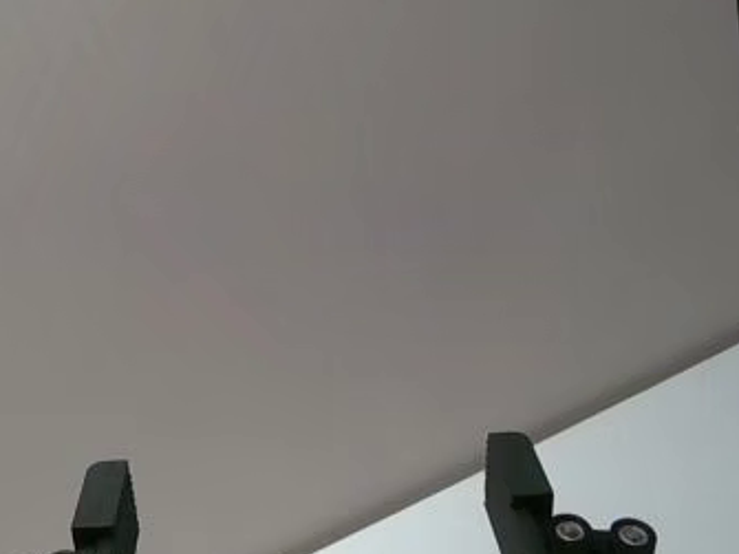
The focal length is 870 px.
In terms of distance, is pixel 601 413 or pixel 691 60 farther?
pixel 601 413

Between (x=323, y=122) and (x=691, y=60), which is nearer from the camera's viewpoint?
(x=323, y=122)

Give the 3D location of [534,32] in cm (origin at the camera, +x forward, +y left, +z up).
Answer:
(44.2, -8.4, 12.5)

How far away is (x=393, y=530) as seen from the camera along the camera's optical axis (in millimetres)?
490

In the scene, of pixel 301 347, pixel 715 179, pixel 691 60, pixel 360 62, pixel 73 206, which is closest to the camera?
pixel 73 206

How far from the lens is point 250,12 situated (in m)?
0.380

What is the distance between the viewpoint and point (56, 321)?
397 mm

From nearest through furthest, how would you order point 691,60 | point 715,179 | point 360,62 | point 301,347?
point 360,62, point 301,347, point 691,60, point 715,179

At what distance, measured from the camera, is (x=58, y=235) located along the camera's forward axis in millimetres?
382

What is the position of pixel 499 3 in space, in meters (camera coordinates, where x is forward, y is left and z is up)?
(0.428, -0.065, 0.136)

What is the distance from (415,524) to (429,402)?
0.212ft

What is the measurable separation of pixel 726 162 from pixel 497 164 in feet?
0.507

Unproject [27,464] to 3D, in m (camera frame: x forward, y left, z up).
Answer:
(0.417, 0.166, -0.091)

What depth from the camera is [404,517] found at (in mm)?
497

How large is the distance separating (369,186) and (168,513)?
7.84 inches

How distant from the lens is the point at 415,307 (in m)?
0.474

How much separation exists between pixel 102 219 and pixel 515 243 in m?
0.223

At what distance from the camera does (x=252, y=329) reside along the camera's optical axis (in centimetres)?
44.0

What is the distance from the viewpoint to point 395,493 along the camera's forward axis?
0.513 m

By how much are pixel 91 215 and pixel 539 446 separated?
0.949ft

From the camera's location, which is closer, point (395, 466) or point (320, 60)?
point (320, 60)

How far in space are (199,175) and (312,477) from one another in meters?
0.185

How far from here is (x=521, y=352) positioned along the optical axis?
0.513 m
